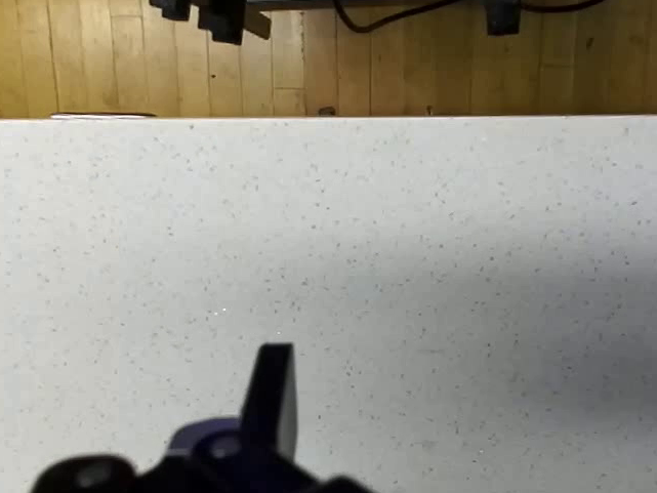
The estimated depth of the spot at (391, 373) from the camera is 51 cm.
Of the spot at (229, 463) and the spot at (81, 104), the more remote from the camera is the spot at (81, 104).
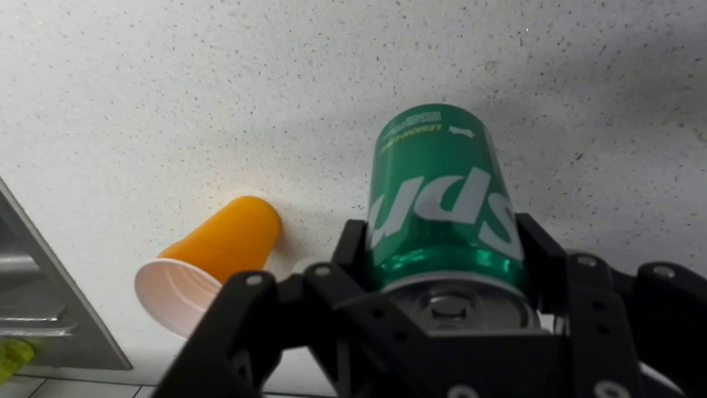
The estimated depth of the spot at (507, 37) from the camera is 27 cm.
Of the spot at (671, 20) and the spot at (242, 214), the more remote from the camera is the spot at (242, 214).
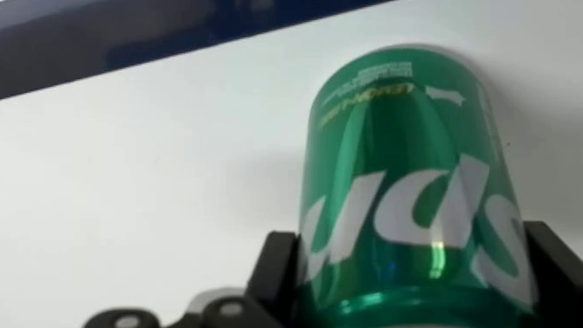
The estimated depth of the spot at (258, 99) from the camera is 21 cm.
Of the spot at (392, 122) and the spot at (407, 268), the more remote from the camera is the spot at (392, 122).
